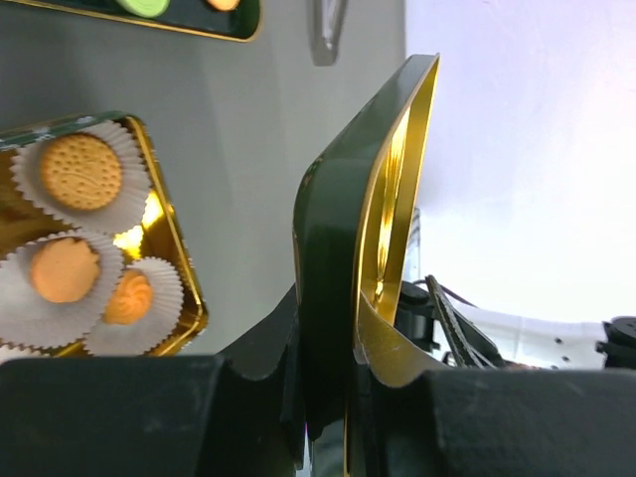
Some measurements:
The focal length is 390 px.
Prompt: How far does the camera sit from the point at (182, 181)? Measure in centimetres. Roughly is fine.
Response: 33 cm or so.

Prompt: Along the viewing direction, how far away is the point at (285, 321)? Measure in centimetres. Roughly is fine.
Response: It's 10 cm away.

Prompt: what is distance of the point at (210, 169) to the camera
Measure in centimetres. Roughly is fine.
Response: 36 cm or so.

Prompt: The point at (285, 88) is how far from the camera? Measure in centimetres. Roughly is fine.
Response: I'd say 43 cm.

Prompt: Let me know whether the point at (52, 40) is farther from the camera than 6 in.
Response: Yes

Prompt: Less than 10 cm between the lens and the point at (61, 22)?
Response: No

